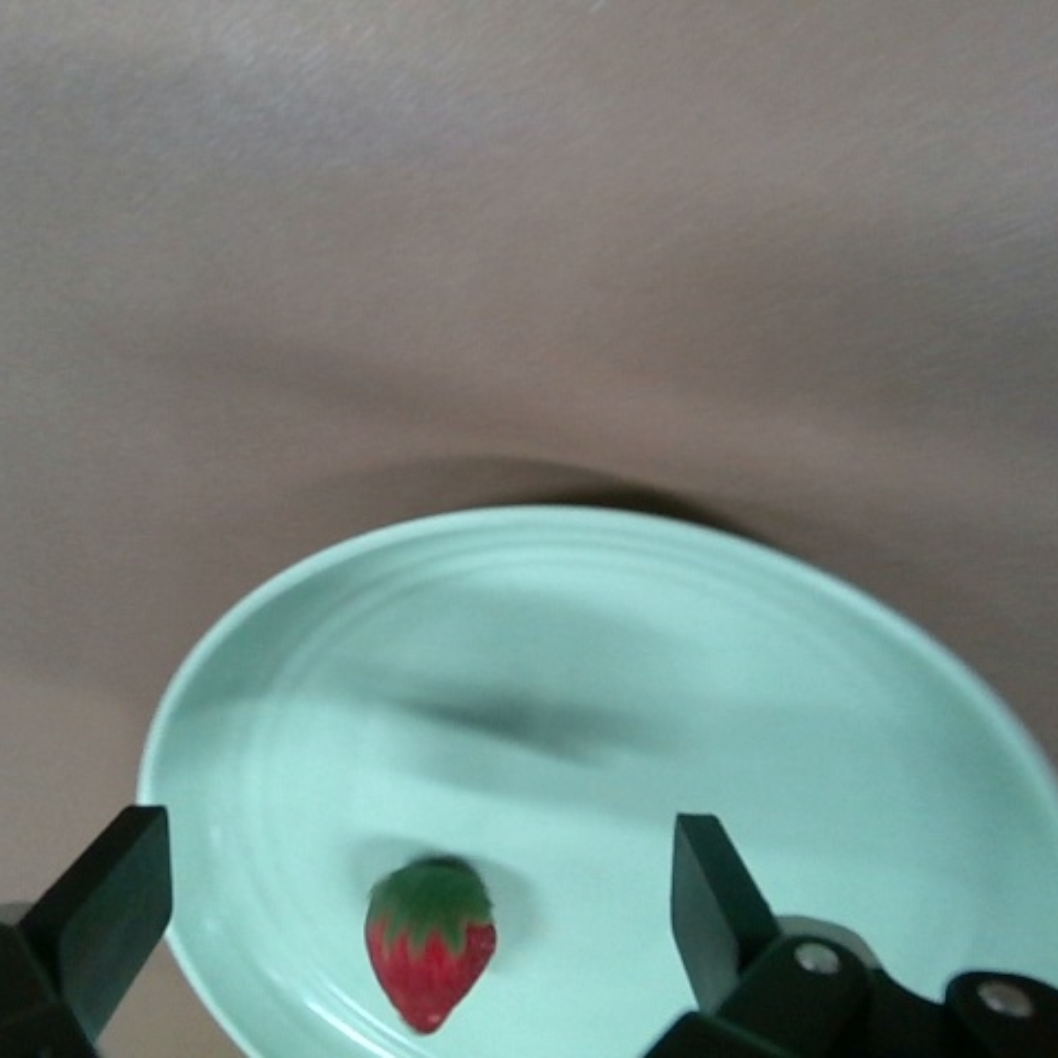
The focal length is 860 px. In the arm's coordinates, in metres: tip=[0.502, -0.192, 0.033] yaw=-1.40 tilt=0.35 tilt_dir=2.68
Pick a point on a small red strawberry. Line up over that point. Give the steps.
Small red strawberry: pixel (433, 935)
Going straight down, the gripper lands at: (464, 752)
Offset right in the image ≈ -0.004 m
Offset up in the image ≈ -0.042 m
Image right, in the arm's axes = (cos(yaw), sin(yaw)) = (cos(-1.40), sin(-1.40)) = (0.170, -0.985)
Image up, in the arm's axes = (-sin(yaw), cos(yaw)) = (0.985, 0.170)
Move = offset right × image right + offset up × image up = -0.004 × (0.170, -0.985) + (-0.042) × (0.985, 0.170) = (-0.042, -0.003) m
Target = tip + move = (0.502, -0.192) + (-0.042, -0.003) = (0.460, -0.195) m
Distance to move = √((-0.042)² + (-0.003)²) = 0.042 m
Lined up before the move (within 0.02 m)? 0.042 ≥ 0.02, so no
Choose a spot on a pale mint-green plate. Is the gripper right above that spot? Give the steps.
Pale mint-green plate: pixel (505, 688)
Going straight down, the gripper lands at: (464, 752)
Offset right in the image ≈ 0.010 m
Offset up in the image ≈ 0.019 m
Image right, in the arm's axes = (cos(yaw), sin(yaw)) = (cos(-1.40), sin(-1.40)) = (0.170, -0.985)
Image up, in the arm's axes = (-sin(yaw), cos(yaw)) = (0.985, 0.170)
Move = offset right × image right + offset up × image up = 0.010 × (0.170, -0.985) + 0.019 × (0.985, 0.170) = (0.020, -0.007) m
Target = tip + move = (0.502, -0.192) + (0.020, -0.007) = (0.522, -0.199) m
Distance to move = √(0.020² + (-0.007)²) = 0.021 m
Lined up (within 0.02 m)? 0.021 ≥ 0.02, so no
